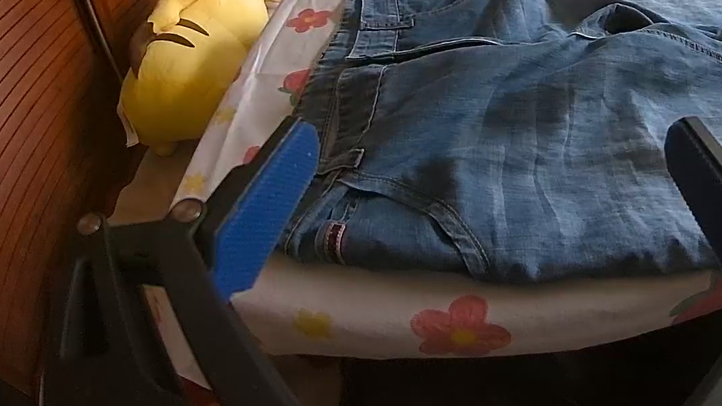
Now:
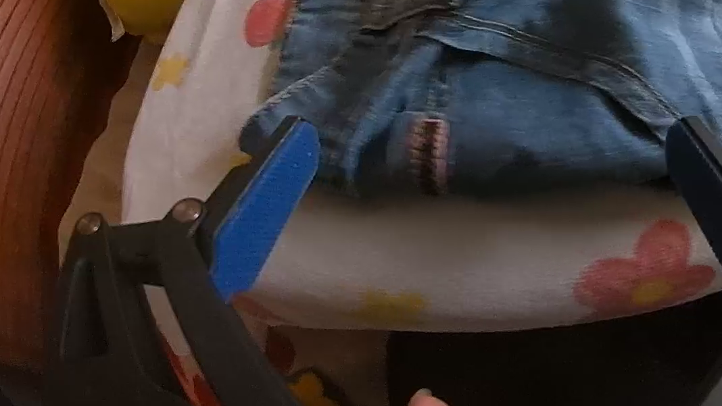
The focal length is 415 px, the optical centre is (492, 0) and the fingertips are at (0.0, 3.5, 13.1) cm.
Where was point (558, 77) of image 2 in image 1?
[415, 209]
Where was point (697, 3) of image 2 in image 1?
[520, 166]
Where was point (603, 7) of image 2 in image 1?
[447, 171]
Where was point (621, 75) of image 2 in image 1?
[445, 210]
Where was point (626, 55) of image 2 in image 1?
[451, 200]
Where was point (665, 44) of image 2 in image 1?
[483, 194]
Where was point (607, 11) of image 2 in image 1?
[449, 173]
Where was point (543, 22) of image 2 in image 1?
[414, 177]
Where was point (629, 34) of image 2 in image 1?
[457, 187]
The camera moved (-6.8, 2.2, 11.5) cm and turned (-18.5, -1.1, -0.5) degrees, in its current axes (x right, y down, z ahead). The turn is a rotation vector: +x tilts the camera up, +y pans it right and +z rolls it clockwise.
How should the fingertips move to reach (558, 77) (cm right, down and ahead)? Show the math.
Match in image 1: (415, 209)
Lens distortion: too large to triangulate
Depth by eye ~ 14.1 cm
Right of the camera = (x - centre x) * depth / focal length = (558 - 492) * 14.1 / 415 = 2.2 cm
Down from the camera = (y - centre y) * depth / focal length = (77 - 0) * 14.1 / 415 = 2.6 cm
Offset = (right, down, depth) - fingertips = (2.2, 2.6, 14.1) - (0.0, 3.5, 13.1) = (2.2, -0.9, 1.0) cm
Would the fingertips close on that exact spot? maybe
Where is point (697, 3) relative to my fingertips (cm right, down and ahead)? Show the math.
Match in image 1: (520, 166)
Lens distortion: too large to triangulate
Depth by eye ~ 16.5 cm
Right of the camera ~ 8.9 cm
Down from the camera ~ 0.1 cm
Offset = (right, down, depth) - fingertips = (8.9, 0.1, 16.5) - (0.0, 3.5, 13.1) = (8.9, -3.4, 3.4) cm
Would the fingertips close on that exact spot? no
